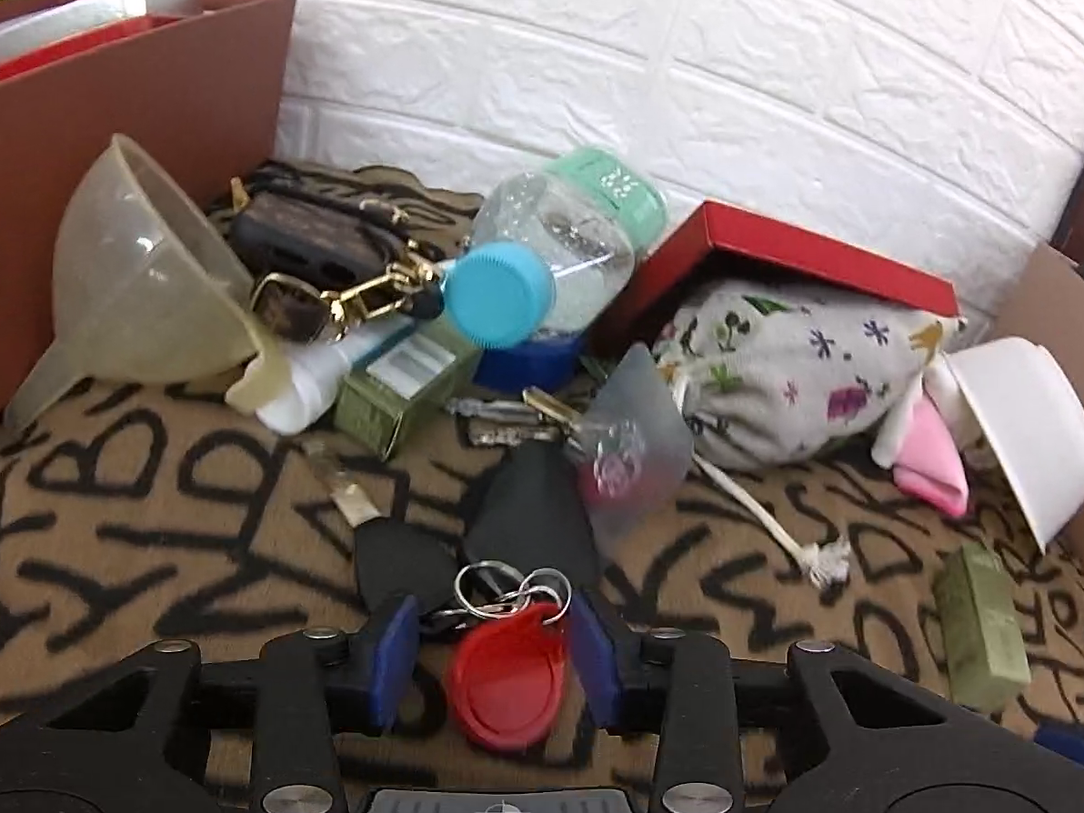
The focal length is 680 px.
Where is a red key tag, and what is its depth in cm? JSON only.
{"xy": [507, 672], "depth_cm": 14.9}
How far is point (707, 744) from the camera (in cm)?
7.2
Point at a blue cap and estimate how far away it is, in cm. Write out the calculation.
Pixel: (497, 286)
Edge pixels: (461, 331), (536, 255)
Span in the image = sqrt((536 - 461)**2 + (331 - 255)**2) = 107 px
True span ~ 3.2 cm
Distance = focal length * true span / span in the image = 680 * 3.2 / 107 = 20.3 cm
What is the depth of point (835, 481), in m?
0.256
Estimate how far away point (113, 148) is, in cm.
15.7
